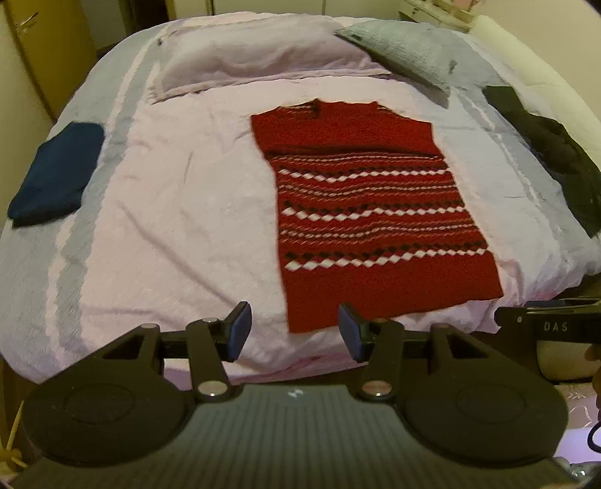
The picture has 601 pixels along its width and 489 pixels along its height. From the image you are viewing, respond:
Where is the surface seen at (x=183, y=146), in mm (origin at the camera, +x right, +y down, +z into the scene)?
(-256, -216, 586)

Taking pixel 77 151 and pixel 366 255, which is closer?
pixel 366 255

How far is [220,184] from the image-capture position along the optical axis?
1.687ft

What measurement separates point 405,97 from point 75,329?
38.52 inches

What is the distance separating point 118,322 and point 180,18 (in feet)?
6.895

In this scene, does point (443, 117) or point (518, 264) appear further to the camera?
point (443, 117)

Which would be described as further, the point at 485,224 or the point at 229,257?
the point at 485,224

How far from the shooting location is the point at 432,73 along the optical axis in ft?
2.271

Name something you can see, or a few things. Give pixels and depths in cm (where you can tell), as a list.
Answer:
- black garment (548,151)
- navy garment (56,173): 44.9 cm
- pink bedspread (180,211): 47.8 cm

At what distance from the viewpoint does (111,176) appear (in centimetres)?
51.6

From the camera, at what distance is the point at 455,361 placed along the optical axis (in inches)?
2.56

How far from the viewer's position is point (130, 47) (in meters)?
0.815

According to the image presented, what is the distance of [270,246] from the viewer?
1.459ft

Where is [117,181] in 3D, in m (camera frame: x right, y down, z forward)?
(-0.377, -0.126, 0.506)

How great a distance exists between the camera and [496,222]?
1.674ft

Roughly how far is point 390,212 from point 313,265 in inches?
7.16

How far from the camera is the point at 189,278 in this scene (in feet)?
1.343

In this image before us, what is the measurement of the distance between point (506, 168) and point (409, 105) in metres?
0.340
